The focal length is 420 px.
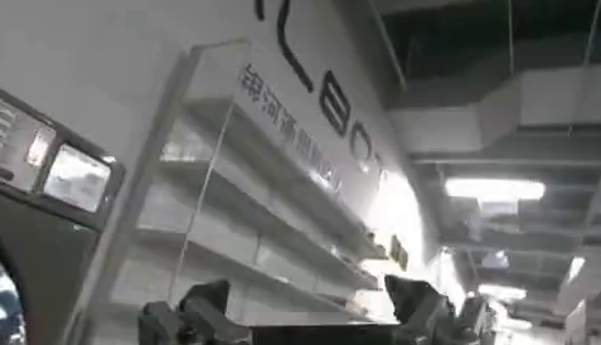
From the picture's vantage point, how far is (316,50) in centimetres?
343.1

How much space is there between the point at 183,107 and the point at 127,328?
1.014 metres

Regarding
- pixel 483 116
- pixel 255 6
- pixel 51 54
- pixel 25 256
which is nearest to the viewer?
pixel 25 256

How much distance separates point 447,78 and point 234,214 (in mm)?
3581

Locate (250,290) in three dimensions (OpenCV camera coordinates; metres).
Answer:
(-0.325, 0.759, 2.658)

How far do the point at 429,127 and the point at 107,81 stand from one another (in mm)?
4324

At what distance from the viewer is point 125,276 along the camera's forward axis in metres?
1.704

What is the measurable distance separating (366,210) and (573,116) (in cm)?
289.4

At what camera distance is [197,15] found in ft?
7.177

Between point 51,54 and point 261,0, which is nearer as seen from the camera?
point 51,54

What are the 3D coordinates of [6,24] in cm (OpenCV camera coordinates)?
(-97.6, -49.1, 137.4)

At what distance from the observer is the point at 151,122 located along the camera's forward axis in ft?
6.373

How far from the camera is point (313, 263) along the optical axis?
3478 mm

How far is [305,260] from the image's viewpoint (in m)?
3.357

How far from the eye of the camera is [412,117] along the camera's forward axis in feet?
17.079

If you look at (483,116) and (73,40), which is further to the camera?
(483,116)

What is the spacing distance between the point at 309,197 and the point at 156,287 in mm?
1444

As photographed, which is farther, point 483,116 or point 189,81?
point 483,116

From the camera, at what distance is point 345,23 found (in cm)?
394.4

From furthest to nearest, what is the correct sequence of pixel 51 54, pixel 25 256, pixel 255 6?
pixel 255 6 > pixel 51 54 > pixel 25 256

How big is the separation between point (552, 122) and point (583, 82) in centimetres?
88.4

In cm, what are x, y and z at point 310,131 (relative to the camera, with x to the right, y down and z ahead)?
(8.0, -32.8, 340.2)

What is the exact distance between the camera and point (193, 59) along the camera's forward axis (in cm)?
206.4
